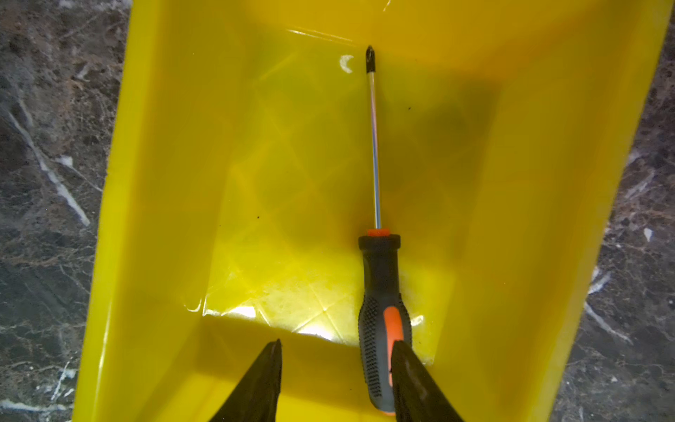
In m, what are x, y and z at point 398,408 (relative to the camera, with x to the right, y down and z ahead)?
(0.021, 0.059, 0.078)

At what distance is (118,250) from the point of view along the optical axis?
81 millimetres

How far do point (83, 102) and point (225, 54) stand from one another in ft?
0.370

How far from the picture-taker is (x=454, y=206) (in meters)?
0.143

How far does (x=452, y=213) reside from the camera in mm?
144

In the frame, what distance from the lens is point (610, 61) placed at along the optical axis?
83mm

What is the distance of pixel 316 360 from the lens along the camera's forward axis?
0.157 metres

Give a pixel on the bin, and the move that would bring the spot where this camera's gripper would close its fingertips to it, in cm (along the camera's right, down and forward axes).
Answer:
(164, 183), offset (-6.5, -6.2, -0.2)

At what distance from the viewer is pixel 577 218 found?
89 millimetres

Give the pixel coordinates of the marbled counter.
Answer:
(44, 183)

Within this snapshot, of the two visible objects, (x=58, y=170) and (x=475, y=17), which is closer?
(x=475, y=17)

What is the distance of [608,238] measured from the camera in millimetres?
154

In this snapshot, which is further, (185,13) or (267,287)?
(267,287)

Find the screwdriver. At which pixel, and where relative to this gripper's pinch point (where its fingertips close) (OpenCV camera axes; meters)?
(380, 278), offset (0.026, -0.019, 0.035)

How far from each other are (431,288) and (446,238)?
3.1cm

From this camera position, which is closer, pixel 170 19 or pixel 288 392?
pixel 170 19

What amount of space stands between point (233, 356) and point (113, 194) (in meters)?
0.122

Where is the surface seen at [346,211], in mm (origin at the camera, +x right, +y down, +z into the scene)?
(7, -2, 146)

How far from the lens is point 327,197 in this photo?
146 mm

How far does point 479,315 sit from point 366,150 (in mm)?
107
